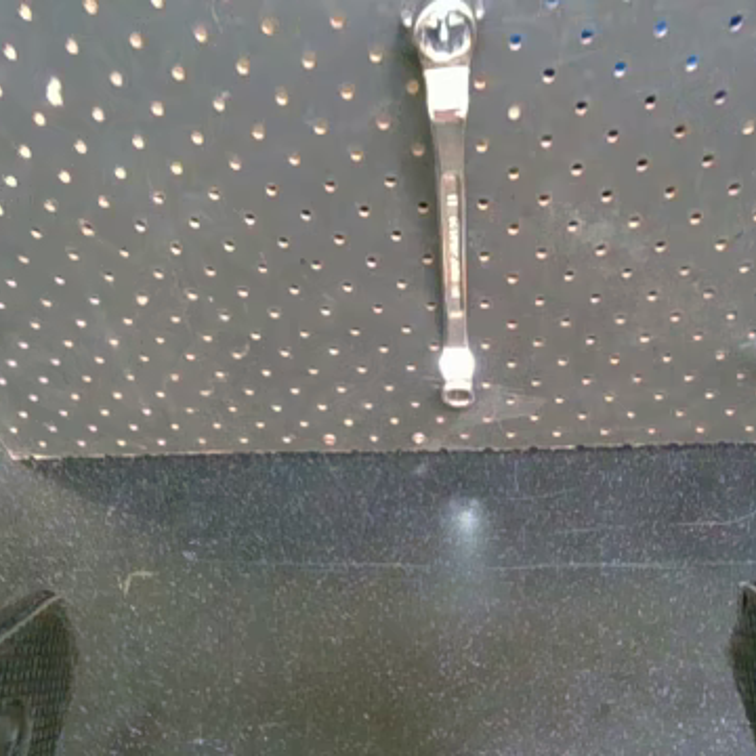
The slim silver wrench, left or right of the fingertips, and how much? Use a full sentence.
With respect to the gripper tips, the lateral displacement of the slim silver wrench is 8 millimetres right.
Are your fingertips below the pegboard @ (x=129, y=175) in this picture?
Yes.
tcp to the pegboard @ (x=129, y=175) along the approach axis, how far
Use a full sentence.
Along where the gripper points, the separation between its tips and the pegboard is 226 millimetres.
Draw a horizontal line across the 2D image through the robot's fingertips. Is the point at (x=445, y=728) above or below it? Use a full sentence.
The point at (x=445, y=728) appears below the robot's fingertips in the 2D image.
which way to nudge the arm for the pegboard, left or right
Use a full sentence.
Horizontally, the pegboard is offset from the gripper to the left.
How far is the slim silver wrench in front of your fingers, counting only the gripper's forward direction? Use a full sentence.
Moving straight along its axis, the tool tip reaches the level of the slim silver wrench after 197 millimetres.
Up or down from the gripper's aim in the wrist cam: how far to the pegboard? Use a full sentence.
In the end effector's frame, the pegboard's up/down displacement from the approach line is 22 millimetres up.
